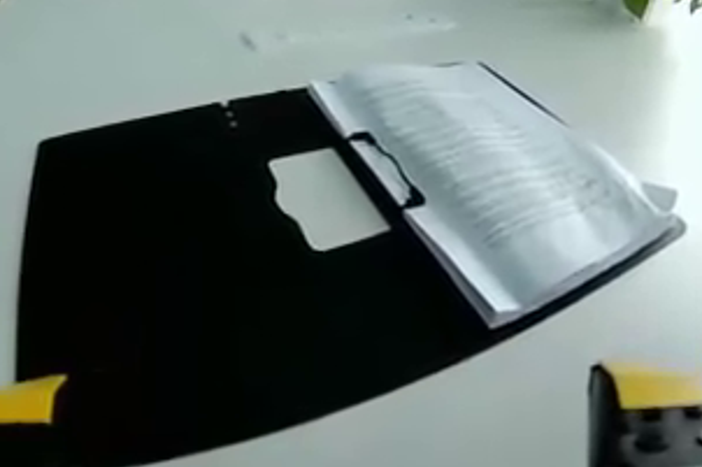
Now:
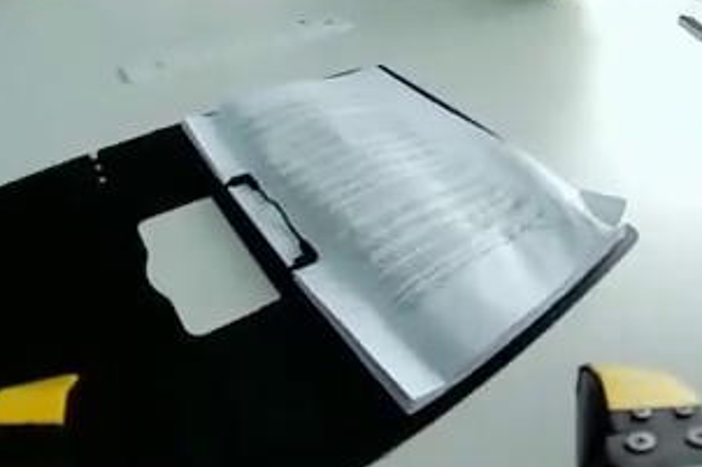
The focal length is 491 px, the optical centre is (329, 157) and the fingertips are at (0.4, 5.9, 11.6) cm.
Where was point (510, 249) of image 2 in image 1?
[581, 216]
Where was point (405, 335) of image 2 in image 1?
[493, 266]
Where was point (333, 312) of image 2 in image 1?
[436, 243]
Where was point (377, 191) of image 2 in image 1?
[475, 157]
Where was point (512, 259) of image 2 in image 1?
[582, 224]
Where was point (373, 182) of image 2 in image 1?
[471, 150]
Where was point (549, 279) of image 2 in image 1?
[611, 243]
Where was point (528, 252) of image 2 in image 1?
[596, 221]
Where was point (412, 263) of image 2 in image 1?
[501, 213]
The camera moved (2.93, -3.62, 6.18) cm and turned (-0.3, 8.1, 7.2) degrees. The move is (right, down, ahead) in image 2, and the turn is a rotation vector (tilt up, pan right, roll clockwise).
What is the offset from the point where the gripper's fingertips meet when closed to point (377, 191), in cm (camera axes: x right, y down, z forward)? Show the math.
In image 1: (475, 157)
Lens distortion: small
With the camera's turn undone = (475, 157) rotated by (0.3, -8.1, -7.2) degrees = (401, 141)
Disparity in y = 141 − 191 = -50 px
Pixels from centre = 141 − 157 = -16 px
Depth = (focal length × move down − pixels from centre × move ahead) / disparity = (491 × (-3.62) − (-16) × 6.18) / (-50) = (-1777.42 − (-98.88)) / (-50) = -1678.54 / (-50) = 33.6 cm
Right of the camera = (x − centre x) × depth / focal length = (377 − 329) × 33.6 / 491 = 3.3 cm
Down from the camera = (y − centre y) × depth / focal length = (191 − 157) × 33.6 / 491 = 2.3 cm
Offset = (right, down, depth) − fingertips = (3.3, 2.3, 33.6) − (0.4, 5.9, 11.6) = (2.9, -3.6, 22.0) cm
Is that point where the fingertips would close? no
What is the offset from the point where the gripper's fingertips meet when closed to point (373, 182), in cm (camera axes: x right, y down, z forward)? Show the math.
In image 1: (471, 150)
Lens distortion: small
With the camera's turn undone = (471, 150) rotated by (0.3, -8.1, -7.2) degrees = (396, 135)
Disparity in y = 135 − 182 = -47 px
Pixels from centre = 135 − 157 = -22 px
Depth = (focal length × move down − pixels from centre × move ahead) / disparity = (491 × (-3.62) − (-22) × 6.18) / (-47) = (-1777.42 − (-135.96)) / (-47) = -1641.46 / (-47) = 34.9 cm
Right of the camera = (x − centre x) × depth / focal length = (373 − 329) × 34.9 / 491 = 3.1 cm
Down from the camera = (y − centre y) × depth / focal length = (182 − 157) × 34.9 / 491 = 1.8 cm
Offset = (right, down, depth) − fingertips = (3.1, 1.8, 34.9) − (0.4, 5.9, 11.6) = (2.7, -4.1, 23.3) cm
Is that point where the fingertips would close? no
